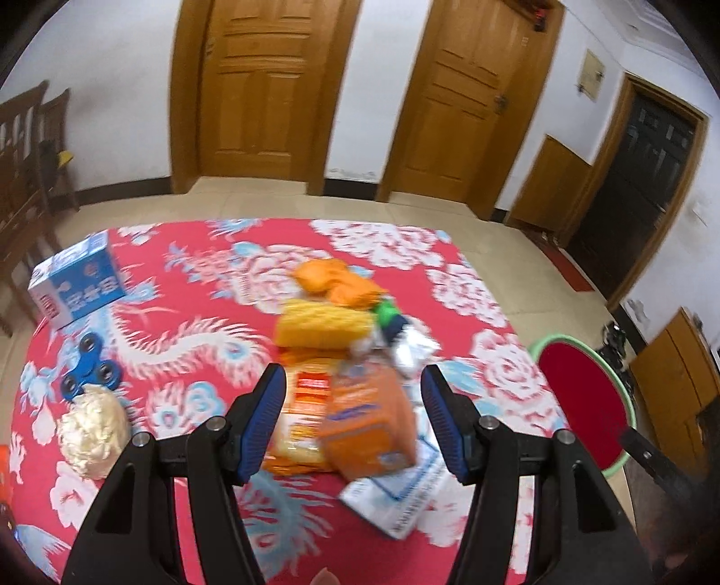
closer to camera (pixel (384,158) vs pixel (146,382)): pixel (146,382)
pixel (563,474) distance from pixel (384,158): 1755 mm
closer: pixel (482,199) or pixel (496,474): pixel (496,474)
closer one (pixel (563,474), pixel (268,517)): pixel (563,474)
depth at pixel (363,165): 1565 mm
